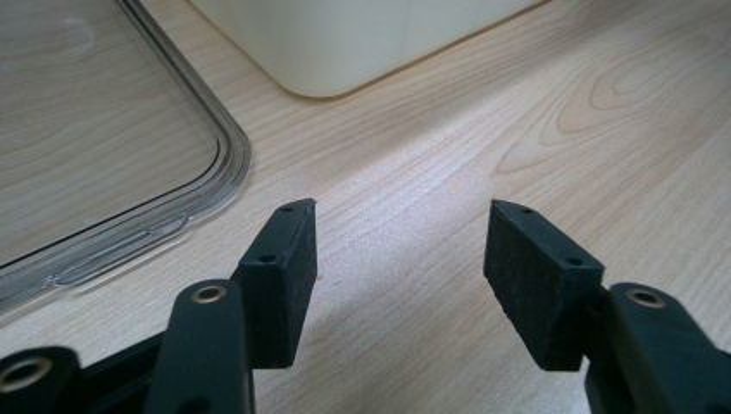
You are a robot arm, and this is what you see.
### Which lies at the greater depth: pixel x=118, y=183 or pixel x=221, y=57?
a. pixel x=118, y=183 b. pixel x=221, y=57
b

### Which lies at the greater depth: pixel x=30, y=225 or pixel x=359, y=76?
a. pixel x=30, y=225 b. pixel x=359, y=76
b

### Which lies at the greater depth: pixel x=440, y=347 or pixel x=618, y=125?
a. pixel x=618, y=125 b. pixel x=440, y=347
a

